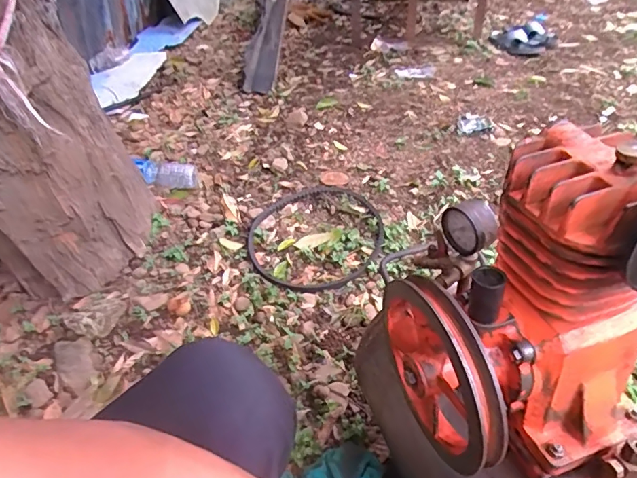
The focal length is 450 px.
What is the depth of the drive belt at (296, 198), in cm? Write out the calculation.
Edges: (244, 240), (384, 239)
True span ≈ 32.9 cm
Apparent span = √((384 − 244)² + (240 − 239)²) = 140 px
Depth = focal length × true span / apparent span = 450 × 32.9 / 140 = 105.8 cm
